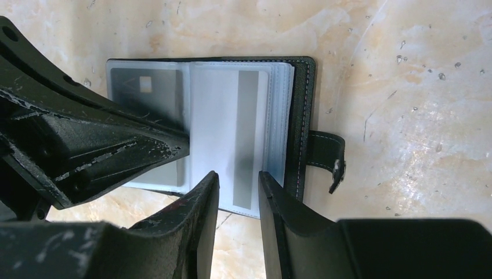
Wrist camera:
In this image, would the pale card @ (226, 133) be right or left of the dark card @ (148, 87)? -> right
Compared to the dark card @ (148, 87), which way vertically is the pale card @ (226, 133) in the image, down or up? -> down
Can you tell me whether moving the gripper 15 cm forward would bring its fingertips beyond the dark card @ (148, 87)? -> Yes
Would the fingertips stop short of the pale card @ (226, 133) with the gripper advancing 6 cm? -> No
